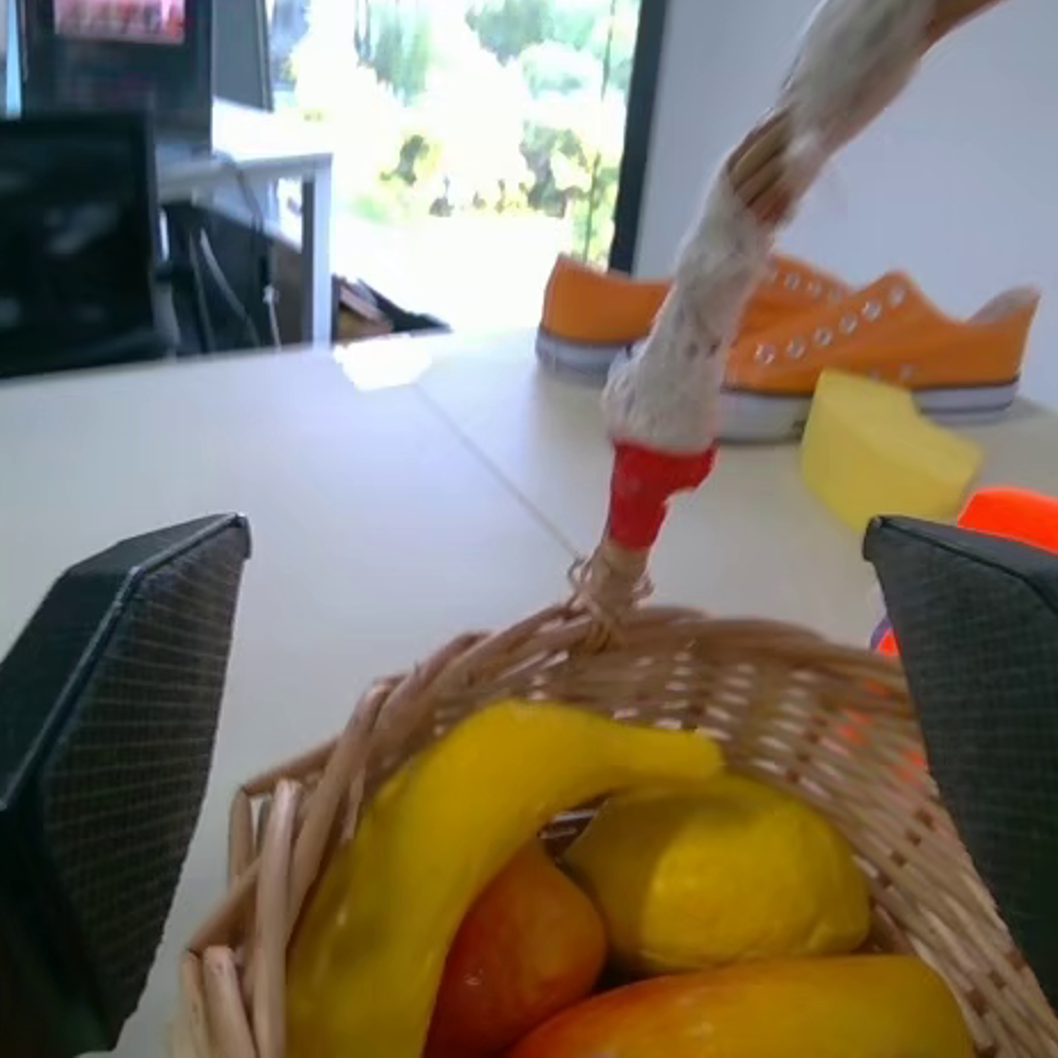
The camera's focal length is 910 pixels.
Q1. How much distance lies between the yellow round fruit seen at 725,871 and the banana seen at 483,816, point to point? [centimetres] Just the number.
A1. 6.7

Q2. For my lab report, what is the width of the yellow round fruit seen at 725,871? [centimetres] Just the number.
A2. 3.8

